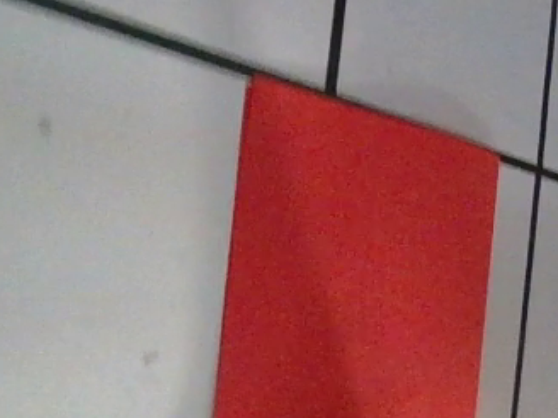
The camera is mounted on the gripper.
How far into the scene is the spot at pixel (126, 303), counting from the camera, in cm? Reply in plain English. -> The estimated depth of the spot at pixel (126, 303) from the camera is 14.7 centimetres.
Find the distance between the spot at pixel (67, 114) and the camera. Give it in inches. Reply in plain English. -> From the viewpoint of this photo, the spot at pixel (67, 114) is 5.5 inches away.
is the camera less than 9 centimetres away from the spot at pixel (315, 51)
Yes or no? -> no
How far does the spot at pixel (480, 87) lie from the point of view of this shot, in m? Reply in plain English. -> The depth of the spot at pixel (480, 87) is 0.218 metres.
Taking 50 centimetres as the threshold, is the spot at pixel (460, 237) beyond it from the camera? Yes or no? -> no
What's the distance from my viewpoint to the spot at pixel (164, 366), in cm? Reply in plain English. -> The spot at pixel (164, 366) is at a depth of 15.2 centimetres.
